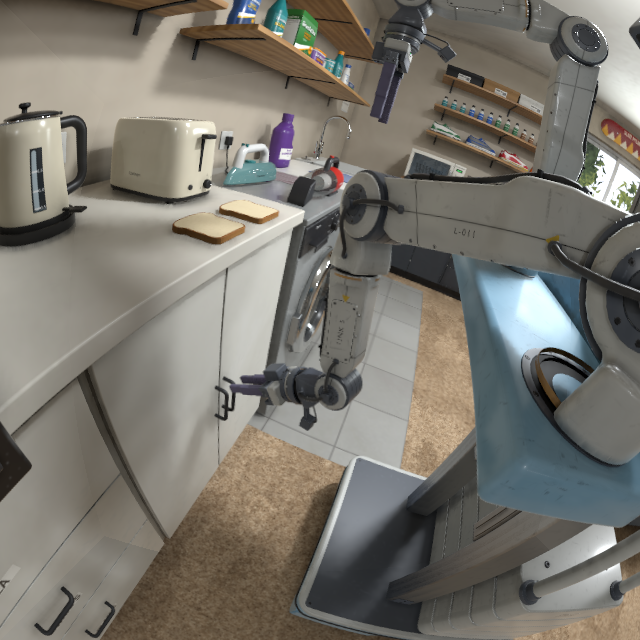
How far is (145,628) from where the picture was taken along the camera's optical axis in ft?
1.650

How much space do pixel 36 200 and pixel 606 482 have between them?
0.757 meters

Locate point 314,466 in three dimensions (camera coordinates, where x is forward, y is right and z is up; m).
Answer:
(1.156, -0.021, -0.571)

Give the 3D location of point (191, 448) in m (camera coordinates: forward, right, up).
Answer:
(0.686, -0.310, -0.310)

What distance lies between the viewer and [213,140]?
2.114 feet

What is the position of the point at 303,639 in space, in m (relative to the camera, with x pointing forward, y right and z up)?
(0.604, -0.049, -0.943)

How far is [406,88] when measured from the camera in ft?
7.883

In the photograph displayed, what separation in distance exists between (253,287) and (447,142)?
110.05 inches

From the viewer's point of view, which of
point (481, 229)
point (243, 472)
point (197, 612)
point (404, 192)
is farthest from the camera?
point (243, 472)

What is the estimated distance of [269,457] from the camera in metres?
1.142

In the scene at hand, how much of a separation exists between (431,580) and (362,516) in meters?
0.352

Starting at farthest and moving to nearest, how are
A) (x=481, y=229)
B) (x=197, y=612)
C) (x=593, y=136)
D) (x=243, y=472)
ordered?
(x=593, y=136) > (x=243, y=472) > (x=197, y=612) > (x=481, y=229)

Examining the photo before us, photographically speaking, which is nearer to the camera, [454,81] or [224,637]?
[224,637]

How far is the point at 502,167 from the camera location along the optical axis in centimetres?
247.4

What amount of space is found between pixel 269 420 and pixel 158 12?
4.979 feet

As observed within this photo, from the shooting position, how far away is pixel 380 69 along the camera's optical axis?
2.373 m

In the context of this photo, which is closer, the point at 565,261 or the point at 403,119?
the point at 565,261

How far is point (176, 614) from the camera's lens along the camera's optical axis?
0.576 metres

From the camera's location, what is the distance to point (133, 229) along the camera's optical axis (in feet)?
1.614

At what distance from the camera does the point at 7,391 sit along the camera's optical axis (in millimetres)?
184

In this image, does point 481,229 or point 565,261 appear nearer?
point 565,261

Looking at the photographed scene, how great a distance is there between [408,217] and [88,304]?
0.378 meters

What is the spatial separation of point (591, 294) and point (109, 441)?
23.06 inches
